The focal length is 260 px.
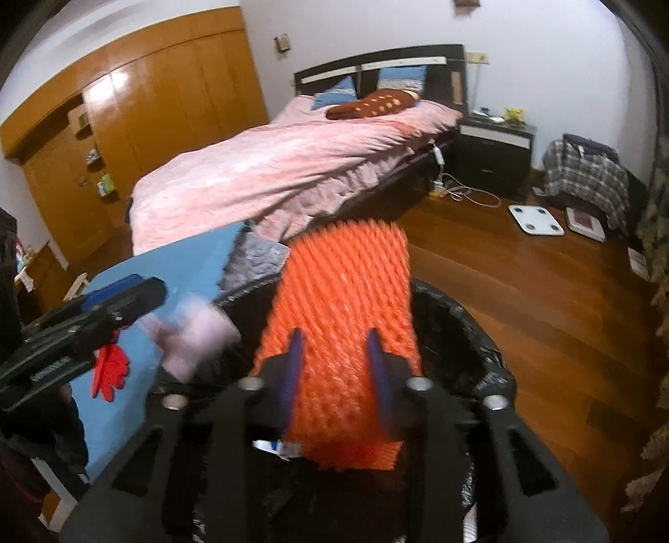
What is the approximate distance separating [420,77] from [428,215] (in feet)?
3.586

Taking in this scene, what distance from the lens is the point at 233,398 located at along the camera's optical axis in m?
0.069

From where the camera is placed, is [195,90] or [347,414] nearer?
[347,414]

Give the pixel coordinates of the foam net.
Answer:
[346, 309]

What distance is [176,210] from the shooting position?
0.684 m

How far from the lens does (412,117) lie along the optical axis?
118.6 cm

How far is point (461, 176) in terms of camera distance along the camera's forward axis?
1.468 metres

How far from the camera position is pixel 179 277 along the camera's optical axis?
40.8 centimetres

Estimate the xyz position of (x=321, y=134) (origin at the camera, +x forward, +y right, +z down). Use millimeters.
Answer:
(1025, -62, -627)

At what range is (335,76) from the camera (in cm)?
192.8

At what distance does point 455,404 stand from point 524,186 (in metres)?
1.664

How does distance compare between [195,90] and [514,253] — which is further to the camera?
[195,90]

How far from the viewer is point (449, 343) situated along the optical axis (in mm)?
240

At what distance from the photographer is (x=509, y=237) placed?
1045 millimetres

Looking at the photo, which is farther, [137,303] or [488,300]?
[488,300]

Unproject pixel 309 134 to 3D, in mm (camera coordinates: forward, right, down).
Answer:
(1089, -124, -668)

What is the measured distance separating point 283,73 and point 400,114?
84.30 inches

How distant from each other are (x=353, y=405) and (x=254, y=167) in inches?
34.63
